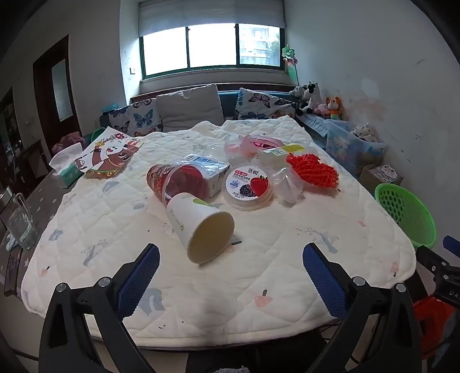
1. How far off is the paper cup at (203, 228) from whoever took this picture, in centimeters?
19.5 centimeters
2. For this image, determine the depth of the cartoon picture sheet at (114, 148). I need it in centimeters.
50.4 centimeters
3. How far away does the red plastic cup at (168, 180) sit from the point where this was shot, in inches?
9.5 inches
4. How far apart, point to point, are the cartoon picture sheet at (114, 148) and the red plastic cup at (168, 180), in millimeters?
432 millimeters
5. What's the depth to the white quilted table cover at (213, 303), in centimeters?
17.7 centimeters
